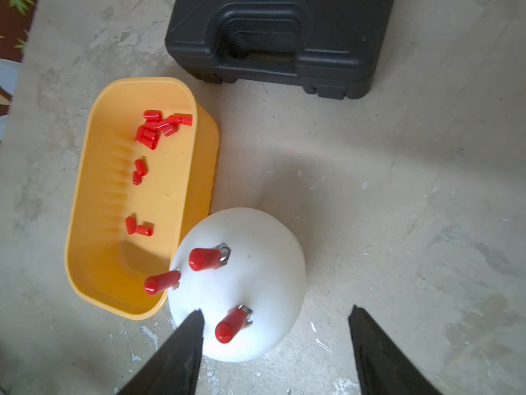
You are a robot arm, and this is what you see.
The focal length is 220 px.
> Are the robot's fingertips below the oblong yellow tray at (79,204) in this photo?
yes
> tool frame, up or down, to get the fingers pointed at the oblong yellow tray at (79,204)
down
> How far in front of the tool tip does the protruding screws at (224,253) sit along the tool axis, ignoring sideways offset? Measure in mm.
57
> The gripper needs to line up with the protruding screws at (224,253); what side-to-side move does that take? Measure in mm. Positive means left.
+37
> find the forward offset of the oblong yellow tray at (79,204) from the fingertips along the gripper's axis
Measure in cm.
17.7
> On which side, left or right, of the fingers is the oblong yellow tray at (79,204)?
left
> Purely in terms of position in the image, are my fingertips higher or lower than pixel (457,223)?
lower
